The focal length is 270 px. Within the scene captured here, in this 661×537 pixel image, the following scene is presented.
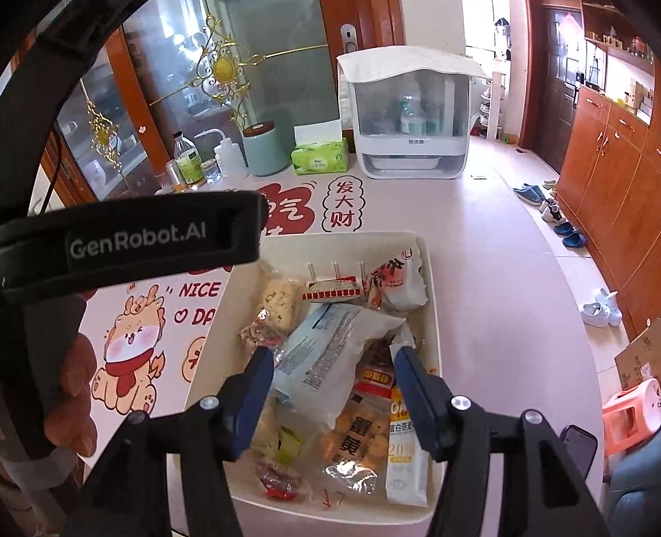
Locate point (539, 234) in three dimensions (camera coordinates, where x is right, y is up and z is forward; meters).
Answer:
(0.410, 0.073, 0.395)

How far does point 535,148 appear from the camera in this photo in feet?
7.016

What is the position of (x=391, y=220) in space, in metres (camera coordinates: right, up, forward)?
(0.113, 0.090, 0.472)

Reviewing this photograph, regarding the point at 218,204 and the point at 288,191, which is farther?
the point at 288,191

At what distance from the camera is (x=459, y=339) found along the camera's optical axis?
30.1 centimetres

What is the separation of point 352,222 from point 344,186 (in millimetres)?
137

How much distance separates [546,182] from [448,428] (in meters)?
2.650

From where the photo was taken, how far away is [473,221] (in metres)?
0.440

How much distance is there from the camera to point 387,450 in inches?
7.71

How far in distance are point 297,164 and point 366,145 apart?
193 mm

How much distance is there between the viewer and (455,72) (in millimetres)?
348

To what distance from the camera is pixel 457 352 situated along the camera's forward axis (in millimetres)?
291

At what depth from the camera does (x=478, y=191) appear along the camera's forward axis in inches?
19.75

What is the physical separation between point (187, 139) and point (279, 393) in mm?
761

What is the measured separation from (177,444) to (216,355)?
0.226m

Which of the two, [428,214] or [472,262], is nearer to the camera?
[472,262]

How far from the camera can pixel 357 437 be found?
0.679ft

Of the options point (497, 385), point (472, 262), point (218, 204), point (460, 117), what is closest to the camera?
point (218, 204)

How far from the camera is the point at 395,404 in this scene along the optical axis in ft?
0.707

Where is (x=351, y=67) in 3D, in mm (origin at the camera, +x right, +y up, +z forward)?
(38, 376, 383)

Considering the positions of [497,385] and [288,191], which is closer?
[497,385]

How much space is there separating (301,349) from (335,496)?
0.552 feet

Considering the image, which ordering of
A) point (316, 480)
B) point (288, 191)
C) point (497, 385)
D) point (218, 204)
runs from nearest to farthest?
1. point (218, 204)
2. point (316, 480)
3. point (497, 385)
4. point (288, 191)
